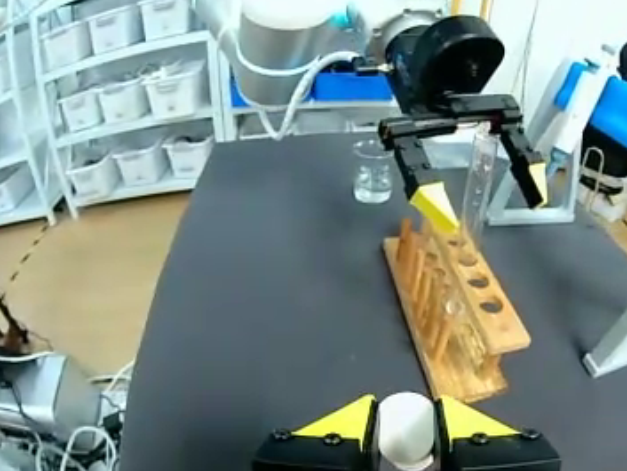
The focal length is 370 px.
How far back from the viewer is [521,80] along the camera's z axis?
7.465 feet

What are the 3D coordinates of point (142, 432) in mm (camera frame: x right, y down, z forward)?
(-174, 176, 294)

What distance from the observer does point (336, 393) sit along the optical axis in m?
0.320

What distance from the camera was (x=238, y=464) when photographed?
0.269 metres

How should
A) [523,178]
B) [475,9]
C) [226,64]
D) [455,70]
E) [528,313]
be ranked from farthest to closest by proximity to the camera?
[475,9] > [226,64] > [528,313] > [523,178] > [455,70]

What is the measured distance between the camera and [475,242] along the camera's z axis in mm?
311

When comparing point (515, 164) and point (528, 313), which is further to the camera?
point (528, 313)

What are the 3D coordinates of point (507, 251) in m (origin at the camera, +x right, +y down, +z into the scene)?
(0.264, 0.020, 0.466)

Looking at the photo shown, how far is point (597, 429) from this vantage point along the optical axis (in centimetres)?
23.7

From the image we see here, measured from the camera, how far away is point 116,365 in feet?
4.166

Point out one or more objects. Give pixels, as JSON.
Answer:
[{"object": "stopper", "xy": [405, 429]}]

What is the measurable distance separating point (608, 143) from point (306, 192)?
1604 mm

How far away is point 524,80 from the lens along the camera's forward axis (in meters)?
2.266

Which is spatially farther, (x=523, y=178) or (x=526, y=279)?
(x=526, y=279)

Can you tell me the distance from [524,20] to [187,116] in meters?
2.266

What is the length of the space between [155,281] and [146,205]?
785 millimetres

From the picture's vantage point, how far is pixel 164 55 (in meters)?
2.061

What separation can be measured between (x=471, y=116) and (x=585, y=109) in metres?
0.173
